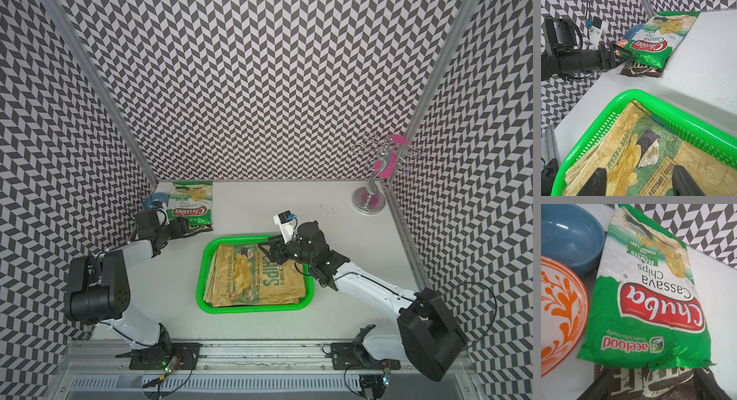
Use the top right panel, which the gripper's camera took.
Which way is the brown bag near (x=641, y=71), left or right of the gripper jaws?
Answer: right
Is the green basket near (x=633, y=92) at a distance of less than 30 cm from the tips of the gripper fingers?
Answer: yes
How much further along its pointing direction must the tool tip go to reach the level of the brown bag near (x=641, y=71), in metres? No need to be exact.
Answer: 0.36
